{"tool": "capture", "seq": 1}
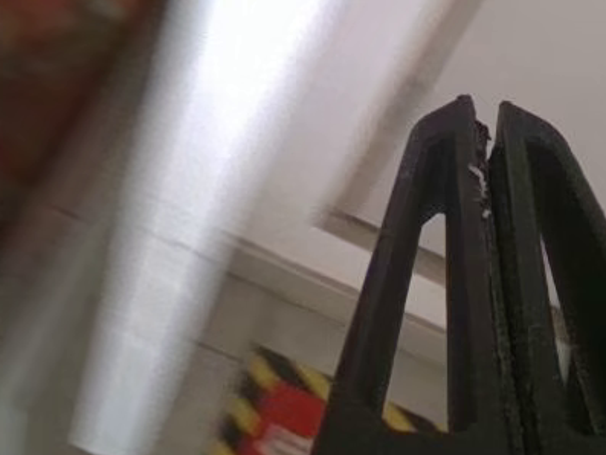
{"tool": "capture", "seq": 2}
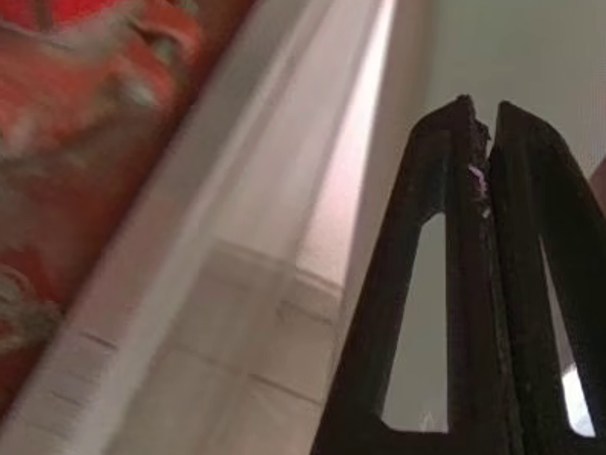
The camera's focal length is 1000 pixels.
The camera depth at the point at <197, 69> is 456 mm.
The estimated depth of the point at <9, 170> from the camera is 415 mm.
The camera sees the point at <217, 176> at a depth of 431 mm.
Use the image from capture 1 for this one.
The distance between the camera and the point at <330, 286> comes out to 1533 mm.
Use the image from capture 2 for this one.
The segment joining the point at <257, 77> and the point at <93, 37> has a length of 85 mm.
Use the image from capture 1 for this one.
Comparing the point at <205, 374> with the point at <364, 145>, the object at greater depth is the point at <205, 374>.
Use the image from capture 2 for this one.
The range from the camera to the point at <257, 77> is 454 mm.
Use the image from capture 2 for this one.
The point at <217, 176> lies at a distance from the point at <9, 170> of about 84 mm.
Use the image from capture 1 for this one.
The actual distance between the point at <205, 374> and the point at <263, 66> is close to 1390 mm.
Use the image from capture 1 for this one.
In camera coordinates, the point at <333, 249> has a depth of 1413 mm.
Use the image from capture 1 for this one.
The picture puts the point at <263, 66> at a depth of 172 mm.
